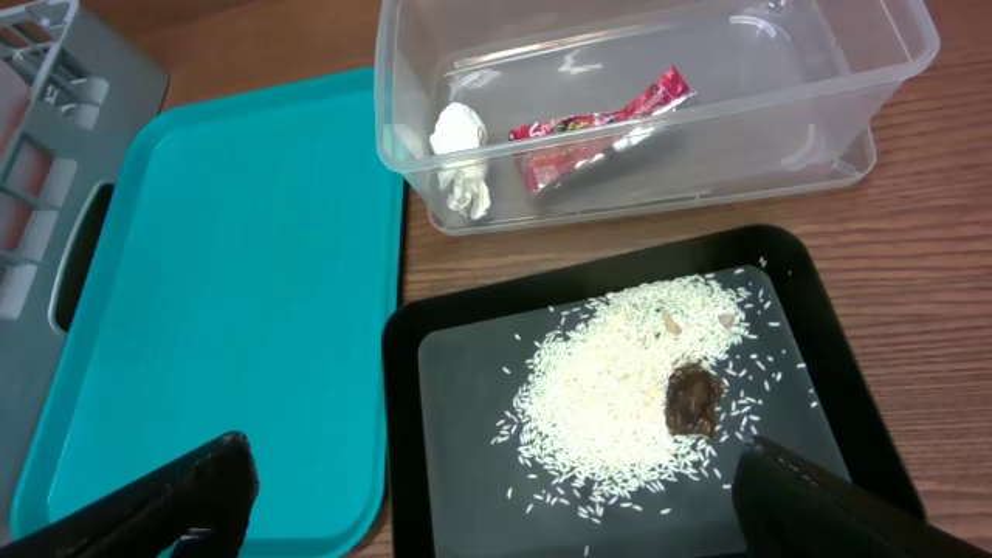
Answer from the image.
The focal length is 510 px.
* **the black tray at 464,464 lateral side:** Left
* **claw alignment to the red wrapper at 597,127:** Right: 5.8 cm and up: 3.0 cm
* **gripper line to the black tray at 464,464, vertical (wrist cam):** Down: 17.6 cm
